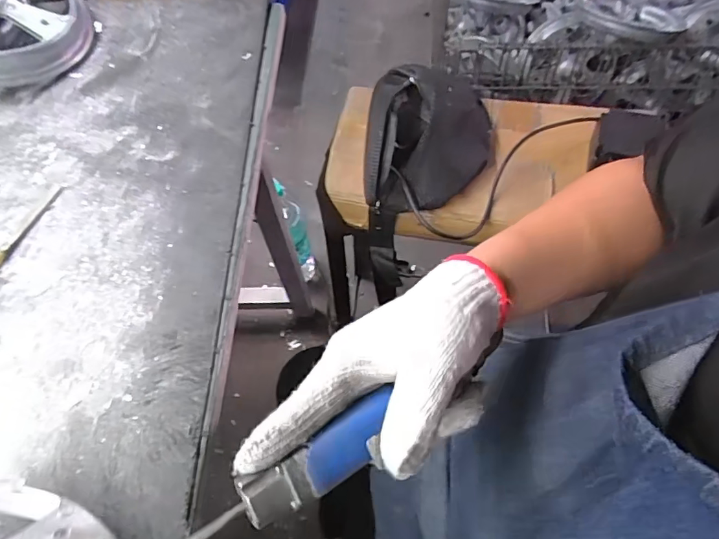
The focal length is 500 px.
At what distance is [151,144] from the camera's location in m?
0.513

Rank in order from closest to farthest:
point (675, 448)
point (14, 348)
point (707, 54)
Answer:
point (675, 448) → point (14, 348) → point (707, 54)

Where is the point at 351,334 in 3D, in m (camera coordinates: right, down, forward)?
(-0.005, 0.040, 0.308)

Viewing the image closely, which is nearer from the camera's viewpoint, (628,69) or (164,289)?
(164,289)

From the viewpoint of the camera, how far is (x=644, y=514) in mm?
233

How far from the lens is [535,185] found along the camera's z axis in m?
0.606

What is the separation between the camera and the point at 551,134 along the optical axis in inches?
24.65

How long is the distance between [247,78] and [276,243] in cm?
51.1

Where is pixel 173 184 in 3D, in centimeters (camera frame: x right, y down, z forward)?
(-18.3, -8.3, 48.5)

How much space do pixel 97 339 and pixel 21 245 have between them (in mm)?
134

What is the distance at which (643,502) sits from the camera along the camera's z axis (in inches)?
9.22

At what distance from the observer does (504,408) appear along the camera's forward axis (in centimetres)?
37.1

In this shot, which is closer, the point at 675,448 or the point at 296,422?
the point at 675,448

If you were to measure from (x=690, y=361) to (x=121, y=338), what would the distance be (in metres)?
0.394

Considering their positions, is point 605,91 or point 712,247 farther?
point 605,91

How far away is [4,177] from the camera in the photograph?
0.501 meters

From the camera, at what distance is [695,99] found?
1.040 m

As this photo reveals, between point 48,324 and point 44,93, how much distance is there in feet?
0.981

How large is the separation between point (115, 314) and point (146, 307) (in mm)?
25

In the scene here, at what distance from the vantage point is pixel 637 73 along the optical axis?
1040 millimetres

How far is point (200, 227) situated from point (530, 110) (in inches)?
19.42

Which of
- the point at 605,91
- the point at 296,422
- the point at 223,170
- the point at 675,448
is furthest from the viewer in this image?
the point at 605,91

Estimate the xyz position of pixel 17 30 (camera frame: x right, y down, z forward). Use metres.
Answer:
(-0.397, -0.278, 0.576)
